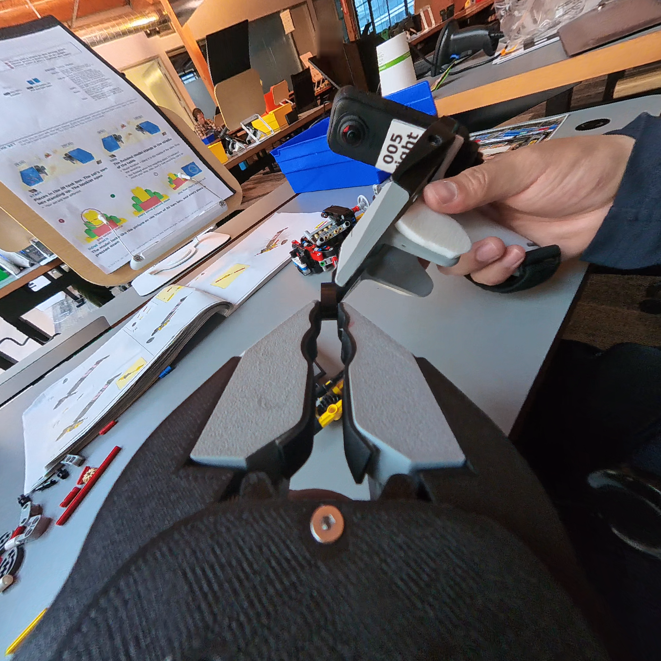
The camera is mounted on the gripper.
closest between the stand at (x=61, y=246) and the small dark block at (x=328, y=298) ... The small dark block
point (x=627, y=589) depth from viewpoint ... 0.111 metres
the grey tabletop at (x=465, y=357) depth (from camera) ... 0.199 metres
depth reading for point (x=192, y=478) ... 0.060 metres
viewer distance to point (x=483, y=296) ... 0.234 metres
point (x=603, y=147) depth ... 0.159 metres
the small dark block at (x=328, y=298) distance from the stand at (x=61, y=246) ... 0.524 metres
